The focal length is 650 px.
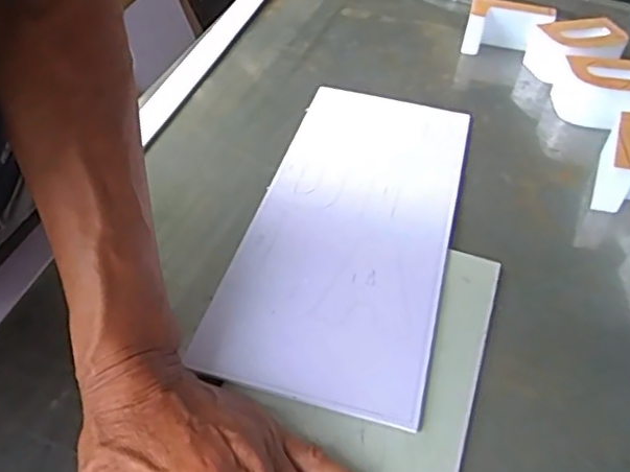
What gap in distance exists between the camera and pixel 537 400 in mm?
390

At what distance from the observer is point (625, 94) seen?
0.572 meters

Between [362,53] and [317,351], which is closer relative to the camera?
[317,351]

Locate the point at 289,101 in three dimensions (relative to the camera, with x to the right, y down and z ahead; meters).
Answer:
(-0.024, -0.126, 0.610)

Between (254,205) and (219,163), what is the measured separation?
60mm

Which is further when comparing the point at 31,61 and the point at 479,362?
the point at 479,362

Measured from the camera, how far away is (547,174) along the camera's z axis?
1.836ft

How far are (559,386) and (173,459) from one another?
23.7cm

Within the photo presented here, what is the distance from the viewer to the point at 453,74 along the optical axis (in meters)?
0.675

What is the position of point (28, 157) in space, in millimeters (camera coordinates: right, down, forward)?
(-146, -40, 322)

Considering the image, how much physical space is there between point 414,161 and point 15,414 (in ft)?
1.159

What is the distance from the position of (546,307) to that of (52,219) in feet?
1.055

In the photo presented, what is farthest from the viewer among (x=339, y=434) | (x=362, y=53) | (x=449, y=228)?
(x=362, y=53)

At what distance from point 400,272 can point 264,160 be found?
157 mm

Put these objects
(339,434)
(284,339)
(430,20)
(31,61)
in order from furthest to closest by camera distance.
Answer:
(430,20) > (284,339) > (339,434) > (31,61)

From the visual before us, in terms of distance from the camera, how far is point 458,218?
0.493 m

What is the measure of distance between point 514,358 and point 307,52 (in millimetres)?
389

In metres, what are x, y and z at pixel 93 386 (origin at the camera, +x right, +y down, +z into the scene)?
(-0.110, 0.075, 0.316)

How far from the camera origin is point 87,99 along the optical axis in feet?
1.025

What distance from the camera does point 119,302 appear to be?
0.322m

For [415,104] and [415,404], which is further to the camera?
[415,104]

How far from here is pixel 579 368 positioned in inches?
16.25

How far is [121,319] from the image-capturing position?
32.3 cm
